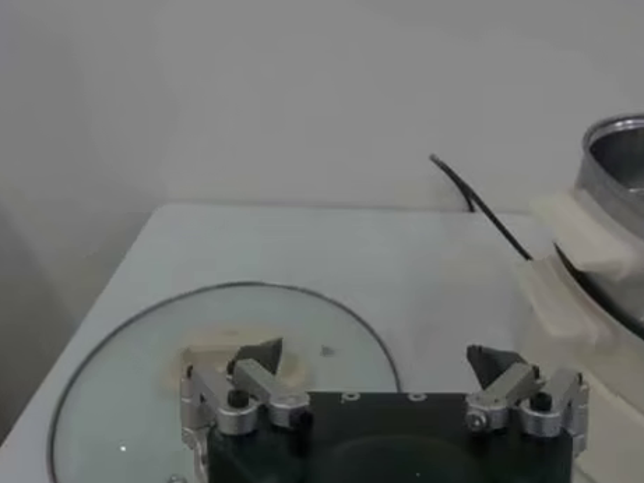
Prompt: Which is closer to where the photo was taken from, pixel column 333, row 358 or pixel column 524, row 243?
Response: Looks like pixel column 333, row 358.

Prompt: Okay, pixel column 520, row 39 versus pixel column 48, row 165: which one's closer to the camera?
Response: The nearer one is pixel column 520, row 39.

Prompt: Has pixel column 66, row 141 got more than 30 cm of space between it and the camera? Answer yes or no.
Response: Yes

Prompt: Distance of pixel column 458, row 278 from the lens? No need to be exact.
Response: 54 cm.

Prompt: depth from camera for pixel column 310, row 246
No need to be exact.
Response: I'd estimate 58 cm.

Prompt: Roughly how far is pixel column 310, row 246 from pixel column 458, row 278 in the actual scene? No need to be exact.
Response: 19 cm

